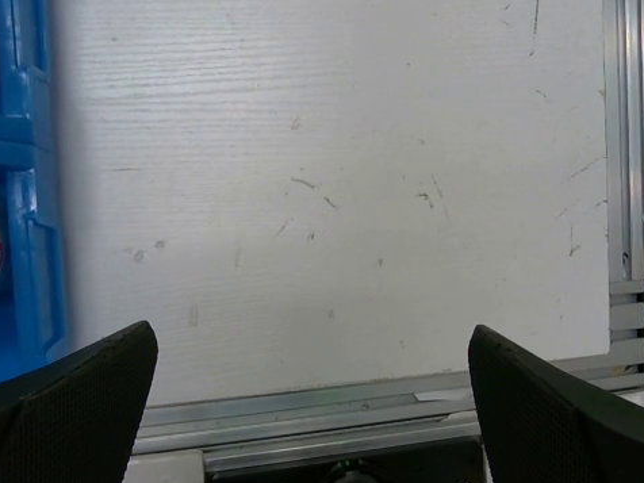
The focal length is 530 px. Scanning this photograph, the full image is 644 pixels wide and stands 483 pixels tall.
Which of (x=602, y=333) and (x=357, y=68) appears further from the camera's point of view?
(x=602, y=333)

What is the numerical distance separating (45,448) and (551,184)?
377mm

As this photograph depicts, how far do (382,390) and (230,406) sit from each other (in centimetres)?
10.8

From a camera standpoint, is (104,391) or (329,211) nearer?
(104,391)

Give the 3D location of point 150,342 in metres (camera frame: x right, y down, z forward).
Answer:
(-0.048, 0.029, 0.149)

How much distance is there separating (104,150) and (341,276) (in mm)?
173

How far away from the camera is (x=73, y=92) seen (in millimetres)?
338

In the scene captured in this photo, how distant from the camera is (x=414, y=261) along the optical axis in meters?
0.374

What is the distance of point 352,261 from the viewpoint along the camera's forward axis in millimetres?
367

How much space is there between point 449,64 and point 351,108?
7.8 cm

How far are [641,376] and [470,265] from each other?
0.621 ft

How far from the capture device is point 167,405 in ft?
1.144

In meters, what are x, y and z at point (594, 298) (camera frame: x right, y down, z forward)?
(0.209, 0.043, 0.397)

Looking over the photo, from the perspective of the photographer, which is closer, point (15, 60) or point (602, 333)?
point (15, 60)

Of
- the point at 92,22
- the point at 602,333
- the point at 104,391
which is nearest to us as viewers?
the point at 104,391

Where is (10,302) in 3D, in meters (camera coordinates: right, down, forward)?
(-0.194, 0.038, 0.329)

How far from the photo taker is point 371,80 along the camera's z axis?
14.47 inches

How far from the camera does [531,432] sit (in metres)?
0.099

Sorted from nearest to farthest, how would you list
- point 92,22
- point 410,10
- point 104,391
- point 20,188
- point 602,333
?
point 104,391 < point 20,188 < point 92,22 < point 410,10 < point 602,333

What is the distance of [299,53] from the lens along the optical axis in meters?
0.360

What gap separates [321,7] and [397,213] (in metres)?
0.146

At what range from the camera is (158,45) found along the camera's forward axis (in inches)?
13.61

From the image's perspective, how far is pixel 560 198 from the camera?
0.391m
